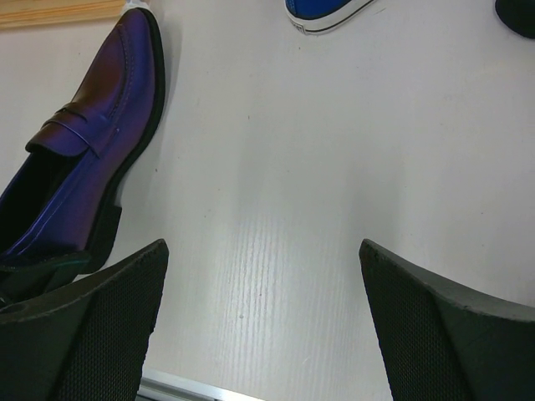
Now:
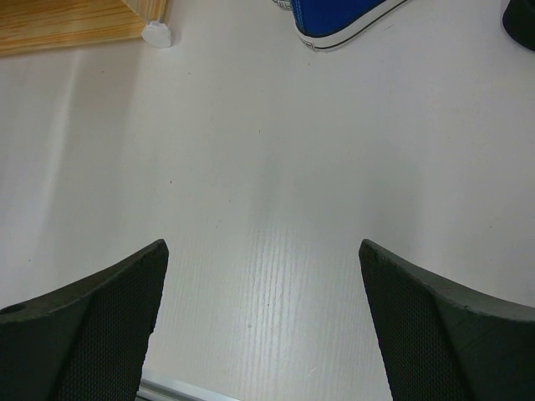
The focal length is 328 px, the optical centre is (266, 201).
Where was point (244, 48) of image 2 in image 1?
[231, 29]
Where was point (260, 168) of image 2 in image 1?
[250, 155]
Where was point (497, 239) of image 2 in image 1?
[488, 225]
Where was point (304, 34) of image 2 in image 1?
[295, 16]
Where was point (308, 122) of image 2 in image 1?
[298, 108]
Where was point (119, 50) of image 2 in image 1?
[97, 30]
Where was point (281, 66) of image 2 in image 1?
[270, 49]
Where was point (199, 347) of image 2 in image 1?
[189, 340]
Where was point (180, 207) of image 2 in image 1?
[166, 196]
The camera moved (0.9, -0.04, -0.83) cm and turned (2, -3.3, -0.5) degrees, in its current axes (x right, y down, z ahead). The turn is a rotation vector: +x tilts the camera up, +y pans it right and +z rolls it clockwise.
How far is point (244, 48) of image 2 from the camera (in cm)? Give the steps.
Match in image 1: (231, 29)
Lens distortion: small
Corrected for the turn = (231, 29) rotated by (-2, 3.3, 0.5) degrees = (252, 44)
Shift in x = 252 - 244 = 8 px, too small to triangulate
Depth: about 37.7 cm
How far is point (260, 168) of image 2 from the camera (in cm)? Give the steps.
Match in image 1: (250, 155)
Lens distortion: small
Corrected for the turn = (250, 155) rotated by (-2, 3.3, 0.5) degrees = (269, 167)
Shift in x = 269 - 260 = 9 px, too small to triangulate
Depth: about 34.1 cm
